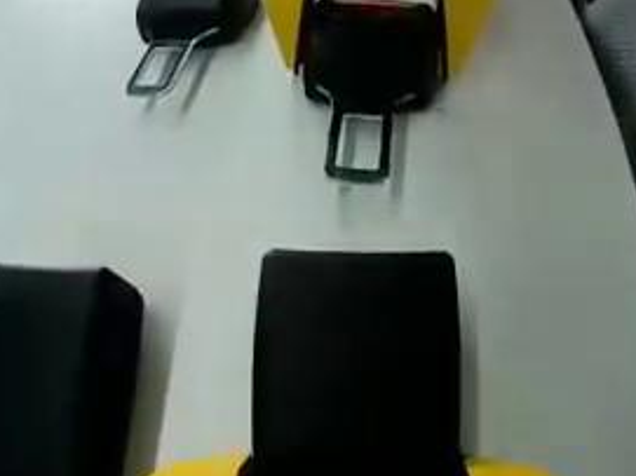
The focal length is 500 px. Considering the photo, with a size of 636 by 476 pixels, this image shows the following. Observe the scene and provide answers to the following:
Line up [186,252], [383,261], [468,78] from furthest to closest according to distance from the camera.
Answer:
[468,78] > [186,252] > [383,261]

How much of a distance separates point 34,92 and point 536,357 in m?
0.224

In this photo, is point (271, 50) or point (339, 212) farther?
point (271, 50)

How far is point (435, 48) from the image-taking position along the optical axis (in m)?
0.168

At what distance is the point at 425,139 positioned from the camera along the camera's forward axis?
16.7 cm

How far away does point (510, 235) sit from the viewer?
0.487 ft

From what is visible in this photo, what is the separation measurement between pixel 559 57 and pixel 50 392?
219 millimetres

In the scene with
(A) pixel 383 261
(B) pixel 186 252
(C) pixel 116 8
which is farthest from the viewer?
(C) pixel 116 8

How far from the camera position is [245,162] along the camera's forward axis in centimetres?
16.6

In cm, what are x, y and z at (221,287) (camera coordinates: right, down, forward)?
(-2.9, 1.5, 14.6)

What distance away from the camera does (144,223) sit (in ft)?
0.514

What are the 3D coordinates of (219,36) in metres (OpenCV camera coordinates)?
(-0.042, -0.083, 0.193)

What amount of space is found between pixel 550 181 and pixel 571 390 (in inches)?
2.81

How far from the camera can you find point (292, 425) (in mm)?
98

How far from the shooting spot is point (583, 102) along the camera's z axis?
0.566ft

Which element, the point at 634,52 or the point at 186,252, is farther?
the point at 634,52

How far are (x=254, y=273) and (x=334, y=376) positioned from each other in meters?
0.054

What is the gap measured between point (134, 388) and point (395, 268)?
8.0cm

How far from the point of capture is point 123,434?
12.0 centimetres

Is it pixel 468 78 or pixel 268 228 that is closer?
pixel 268 228

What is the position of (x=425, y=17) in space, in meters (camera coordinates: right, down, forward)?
(0.039, -0.080, 0.164)

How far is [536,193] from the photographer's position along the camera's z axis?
0.155 m

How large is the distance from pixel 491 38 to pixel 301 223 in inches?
4.65
